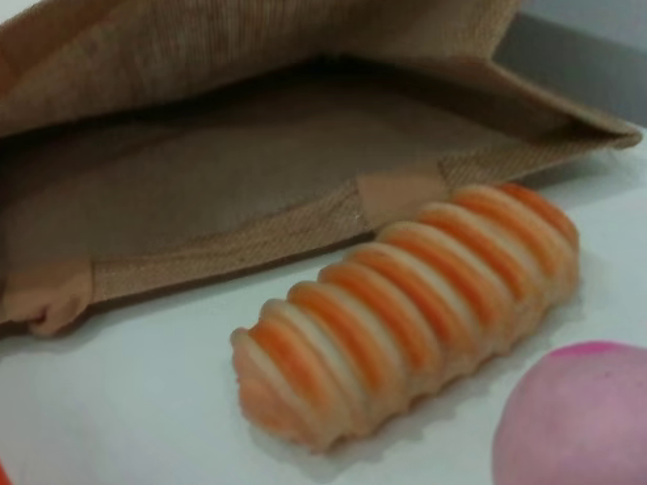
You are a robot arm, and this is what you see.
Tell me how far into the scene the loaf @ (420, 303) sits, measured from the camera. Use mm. about 265mm
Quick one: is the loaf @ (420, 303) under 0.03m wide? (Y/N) N
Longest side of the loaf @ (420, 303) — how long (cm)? about 14.1cm
